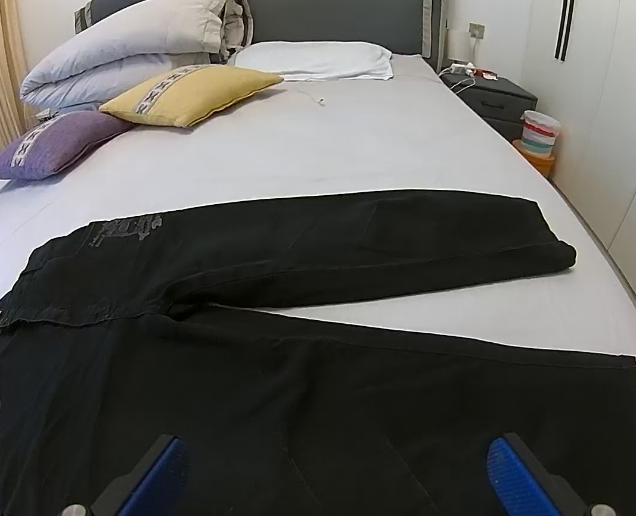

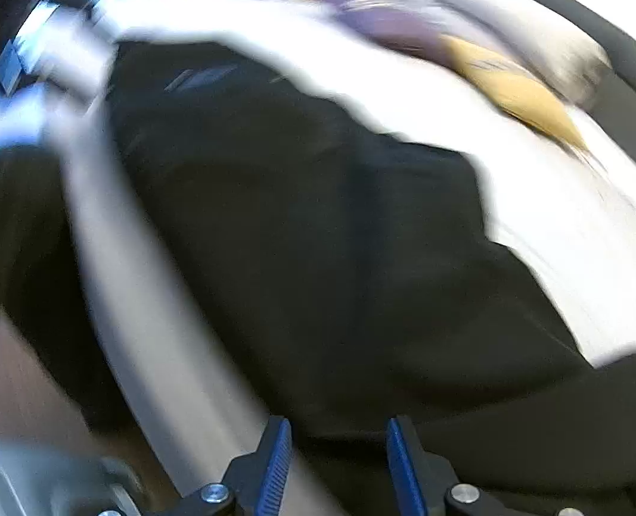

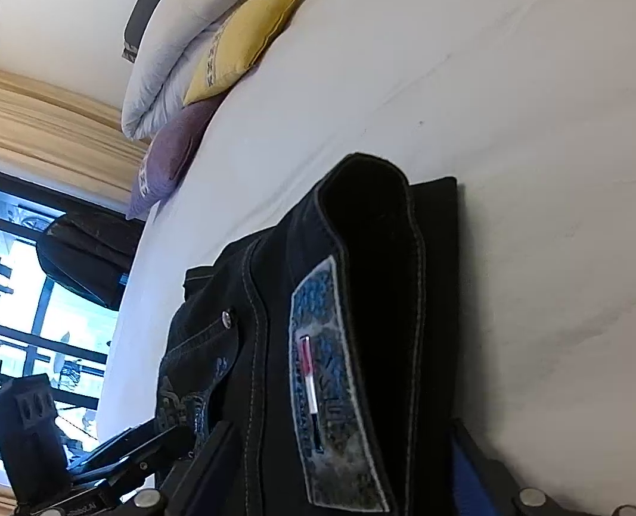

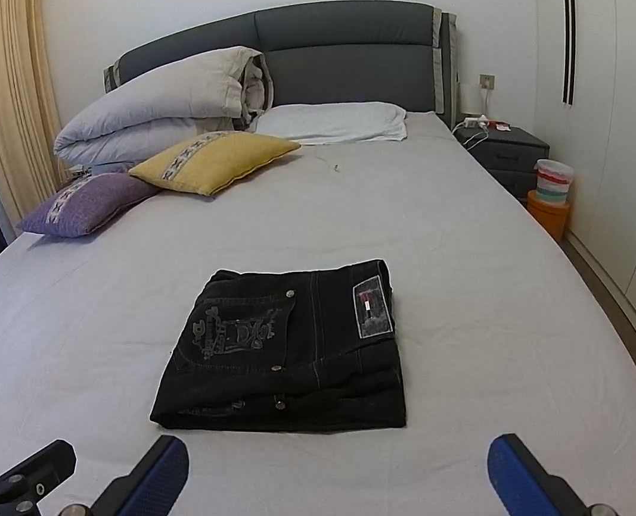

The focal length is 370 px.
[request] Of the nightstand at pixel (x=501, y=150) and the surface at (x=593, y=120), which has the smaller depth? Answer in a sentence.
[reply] Looking at the nightstand at pixel (x=501, y=150) and the surface at (x=593, y=120), the camera sits closer to the surface at (x=593, y=120).
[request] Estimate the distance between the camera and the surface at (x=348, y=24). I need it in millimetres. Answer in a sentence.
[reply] The surface at (x=348, y=24) has a depth from the camera of 1743 millimeters.
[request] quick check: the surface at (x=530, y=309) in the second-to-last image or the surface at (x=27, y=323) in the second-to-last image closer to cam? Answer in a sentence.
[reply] Between the surface at (x=530, y=309) in the second-to-last image and the surface at (x=27, y=323) in the second-to-last image, the one that comes first in depth is the surface at (x=530, y=309) in the second-to-last image.
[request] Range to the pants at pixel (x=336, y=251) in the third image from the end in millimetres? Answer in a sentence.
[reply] Relative to the camera, the pants at pixel (x=336, y=251) in the third image from the end sits at a depth of 212 millimeters.
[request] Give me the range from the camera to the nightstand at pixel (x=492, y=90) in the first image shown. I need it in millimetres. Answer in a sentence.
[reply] The distance between the lens and the nightstand at pixel (x=492, y=90) in the first image shown is 1790 millimeters.
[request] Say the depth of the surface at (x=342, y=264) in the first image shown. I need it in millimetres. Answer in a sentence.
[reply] The surface at (x=342, y=264) in the first image shown has a depth from the camera of 392 millimeters.
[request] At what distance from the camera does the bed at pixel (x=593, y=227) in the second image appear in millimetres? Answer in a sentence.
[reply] The bed at pixel (x=593, y=227) in the second image sits 577 millimeters from the camera.
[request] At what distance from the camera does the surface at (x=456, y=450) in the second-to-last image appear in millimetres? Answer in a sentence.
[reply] The camera depth at the surface at (x=456, y=450) in the second-to-last image is 92 millimeters.
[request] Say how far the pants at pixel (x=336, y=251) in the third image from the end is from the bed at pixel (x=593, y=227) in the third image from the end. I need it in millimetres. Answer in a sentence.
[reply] The actual distance between the pants at pixel (x=336, y=251) in the third image from the end and the bed at pixel (x=593, y=227) in the third image from the end is close to 641 millimeters.
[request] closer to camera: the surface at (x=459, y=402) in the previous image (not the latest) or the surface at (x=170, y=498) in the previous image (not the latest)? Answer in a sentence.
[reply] Comparing the surface at (x=459, y=402) in the previous image (not the latest) and the surface at (x=170, y=498) in the previous image (not the latest), the smaller distance from the camera belongs to the surface at (x=170, y=498) in the previous image (not the latest).
